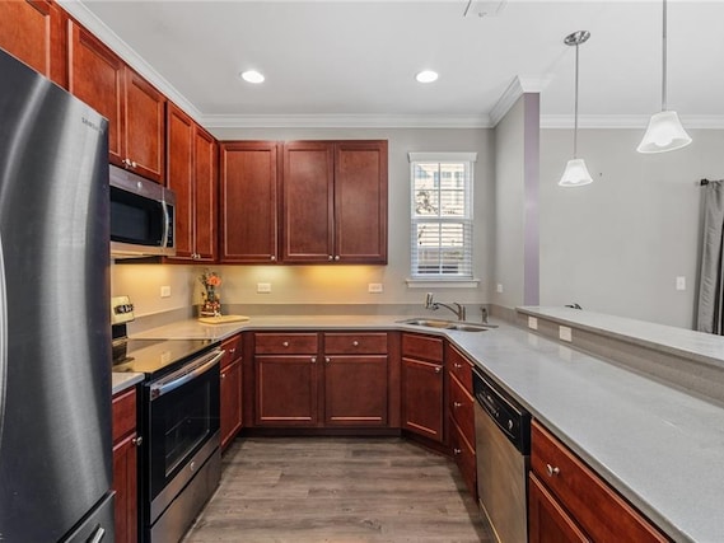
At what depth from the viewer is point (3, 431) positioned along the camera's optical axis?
82cm

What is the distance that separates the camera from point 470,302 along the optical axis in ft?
11.0

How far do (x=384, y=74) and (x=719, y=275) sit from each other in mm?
3375

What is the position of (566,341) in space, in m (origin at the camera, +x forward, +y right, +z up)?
(2.07, 1.18, -0.40)

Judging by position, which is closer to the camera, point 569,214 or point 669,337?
point 669,337

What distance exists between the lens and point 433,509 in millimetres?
2009

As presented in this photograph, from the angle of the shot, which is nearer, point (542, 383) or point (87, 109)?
point (87, 109)

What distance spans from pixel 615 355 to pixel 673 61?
2120 mm

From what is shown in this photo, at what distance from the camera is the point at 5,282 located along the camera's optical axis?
0.81 meters

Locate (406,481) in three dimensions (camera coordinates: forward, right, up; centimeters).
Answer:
(227, 28, -132)

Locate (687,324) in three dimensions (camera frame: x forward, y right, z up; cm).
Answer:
(329, 299, -49)

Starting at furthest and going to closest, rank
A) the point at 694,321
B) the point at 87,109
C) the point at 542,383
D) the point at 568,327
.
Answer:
1. the point at 694,321
2. the point at 568,327
3. the point at 542,383
4. the point at 87,109

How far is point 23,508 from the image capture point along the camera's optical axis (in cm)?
87

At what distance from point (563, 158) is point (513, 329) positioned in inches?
69.9

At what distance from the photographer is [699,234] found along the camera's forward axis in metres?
3.29

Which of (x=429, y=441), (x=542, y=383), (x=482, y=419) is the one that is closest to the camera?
(x=542, y=383)

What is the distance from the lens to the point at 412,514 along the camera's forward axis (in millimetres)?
1969

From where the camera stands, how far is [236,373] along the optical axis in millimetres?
2664

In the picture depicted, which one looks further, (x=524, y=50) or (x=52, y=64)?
(x=524, y=50)

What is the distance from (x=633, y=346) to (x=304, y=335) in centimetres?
207

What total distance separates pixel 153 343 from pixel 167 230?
0.68m

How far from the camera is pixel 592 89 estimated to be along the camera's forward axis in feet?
9.08

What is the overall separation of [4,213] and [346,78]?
7.54 feet
